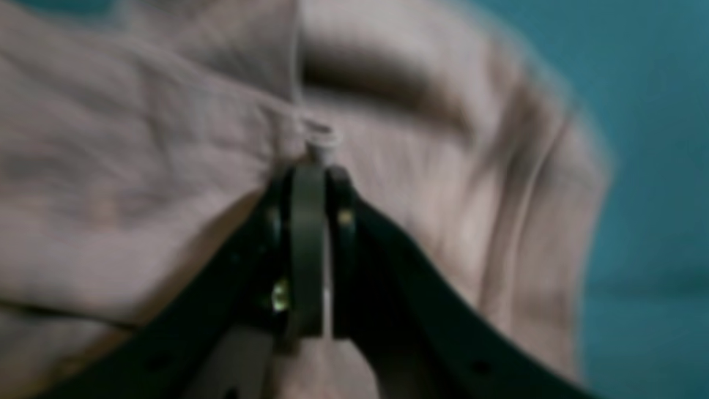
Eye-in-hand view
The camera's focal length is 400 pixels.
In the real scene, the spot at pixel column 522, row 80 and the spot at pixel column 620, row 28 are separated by 1.4 inches, point to point.
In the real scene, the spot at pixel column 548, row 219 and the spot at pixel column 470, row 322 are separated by 3.4 inches, point to point.
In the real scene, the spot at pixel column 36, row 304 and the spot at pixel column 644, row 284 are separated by 8.2 inches, point to point.
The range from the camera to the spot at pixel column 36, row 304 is 5.1 inches.
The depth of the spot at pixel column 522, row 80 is 5.3 inches.
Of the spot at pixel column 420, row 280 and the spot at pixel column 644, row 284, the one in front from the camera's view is the spot at pixel column 420, row 280.
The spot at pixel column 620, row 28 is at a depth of 5.4 inches.
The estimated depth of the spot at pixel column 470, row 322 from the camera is 2.6 inches.
